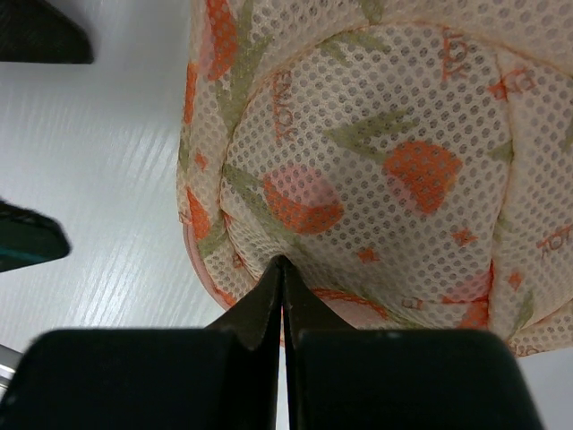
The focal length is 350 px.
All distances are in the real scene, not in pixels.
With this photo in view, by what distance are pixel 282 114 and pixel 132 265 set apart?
4.63 inches

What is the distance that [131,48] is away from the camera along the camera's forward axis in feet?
0.440

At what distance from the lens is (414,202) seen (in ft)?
0.330

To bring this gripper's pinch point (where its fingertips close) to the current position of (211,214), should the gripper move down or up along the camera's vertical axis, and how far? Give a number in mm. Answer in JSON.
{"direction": "up", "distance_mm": 21}

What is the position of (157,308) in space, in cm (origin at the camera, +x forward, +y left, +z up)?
(18.5, 6.8, -4.9)

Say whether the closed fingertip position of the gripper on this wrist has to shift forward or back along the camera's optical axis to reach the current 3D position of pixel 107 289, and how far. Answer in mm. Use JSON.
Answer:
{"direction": "forward", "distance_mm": 34}

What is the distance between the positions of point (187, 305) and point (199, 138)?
0.100 meters

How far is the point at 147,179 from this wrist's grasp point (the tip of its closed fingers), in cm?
7.0

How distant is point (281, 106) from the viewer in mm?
104

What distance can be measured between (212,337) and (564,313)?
0.127 metres

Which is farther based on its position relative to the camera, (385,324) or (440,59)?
(385,324)

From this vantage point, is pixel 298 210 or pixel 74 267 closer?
pixel 298 210

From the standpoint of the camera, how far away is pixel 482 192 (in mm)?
95

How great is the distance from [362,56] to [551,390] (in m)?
0.202

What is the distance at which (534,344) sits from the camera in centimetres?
11.6

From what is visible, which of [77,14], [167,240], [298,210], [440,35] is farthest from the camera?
[167,240]

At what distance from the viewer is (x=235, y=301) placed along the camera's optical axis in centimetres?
14.7

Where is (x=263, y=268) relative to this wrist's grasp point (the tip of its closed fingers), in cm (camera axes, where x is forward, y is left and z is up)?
(-1.2, 0.6, 0.0)

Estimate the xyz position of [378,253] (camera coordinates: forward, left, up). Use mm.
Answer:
(110, -29, -12)

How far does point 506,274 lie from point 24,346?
250mm

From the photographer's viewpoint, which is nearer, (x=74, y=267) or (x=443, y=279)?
(x=443, y=279)

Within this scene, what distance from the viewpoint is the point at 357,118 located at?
3.84 inches

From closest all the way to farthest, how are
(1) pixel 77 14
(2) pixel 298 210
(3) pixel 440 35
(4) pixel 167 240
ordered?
(3) pixel 440 35
(2) pixel 298 210
(1) pixel 77 14
(4) pixel 167 240

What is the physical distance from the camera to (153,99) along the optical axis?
0.141 m

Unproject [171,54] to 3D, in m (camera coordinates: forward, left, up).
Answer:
(0.134, 0.044, 0.062)

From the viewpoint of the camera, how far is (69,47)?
12.6 centimetres
